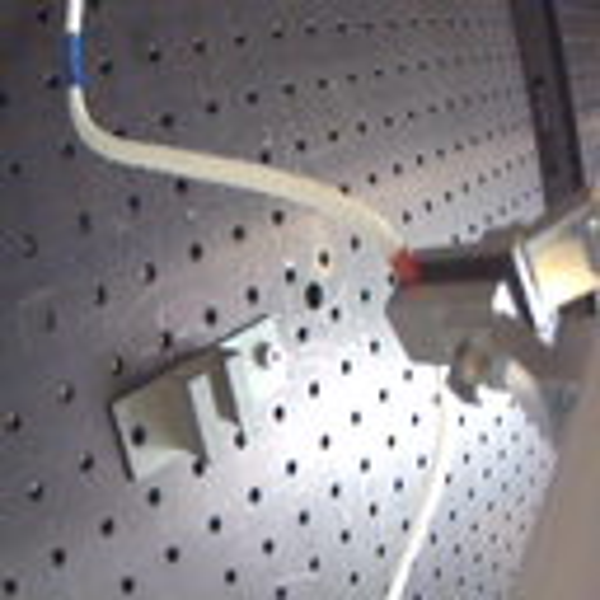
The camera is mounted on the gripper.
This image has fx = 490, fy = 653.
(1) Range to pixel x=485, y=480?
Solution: 37.3 cm
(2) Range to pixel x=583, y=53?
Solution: 49.9 cm
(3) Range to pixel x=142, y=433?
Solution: 21.0 cm
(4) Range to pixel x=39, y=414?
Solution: 18.2 cm
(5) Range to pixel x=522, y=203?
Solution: 40.6 cm
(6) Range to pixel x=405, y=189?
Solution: 31.0 cm
